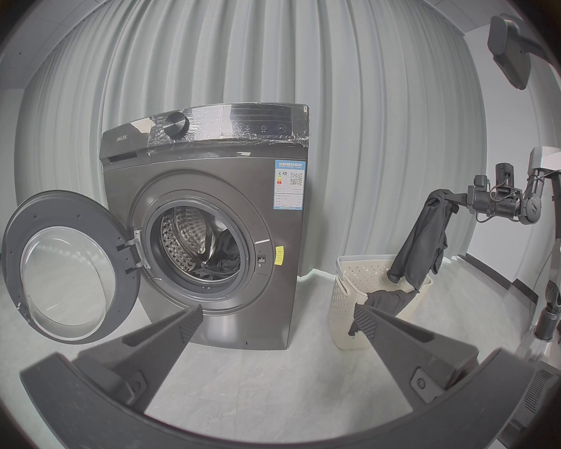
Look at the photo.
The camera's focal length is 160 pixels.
> Camera distance of the spot at pixel (361, 119), in inches? No need to be exact. Answer in a sentence.
The distance from the camera to the spot at pixel (361, 119) is 31 inches.
> the spot at pixel (172, 285) vs the spot at pixel (297, 315), which is further away
Answer in a sentence.
Comparing how far the spot at pixel (172, 285) and the spot at pixel (297, 315) are from the camera, the farther is the spot at pixel (297, 315).
> So how far away from us is the spot at pixel (321, 325) in this picture, in inches? No need to be exact. Answer in a sentence.
The spot at pixel (321, 325) has a depth from the camera of 28 inches.
> What depth would a depth sensor at the camera report for the spot at pixel (144, 106), in inches? No need to be exact. Answer in a sentence.
The depth of the spot at pixel (144, 106) is 25 inches.
> Give an estimate of the distance between the spot at pixel (144, 106) and the spot at pixel (331, 248). Answer in inches. No need to be exact. Answer in a sentence.
The real-world distance between the spot at pixel (144, 106) and the spot at pixel (331, 248) is approximately 59 inches.
> Which one is less deep in the scene, the spot at pixel (204, 222) or the spot at pixel (331, 248)? Answer in a sentence.
Between the spot at pixel (331, 248) and the spot at pixel (204, 222), the nearer to the camera turns out to be the spot at pixel (204, 222).
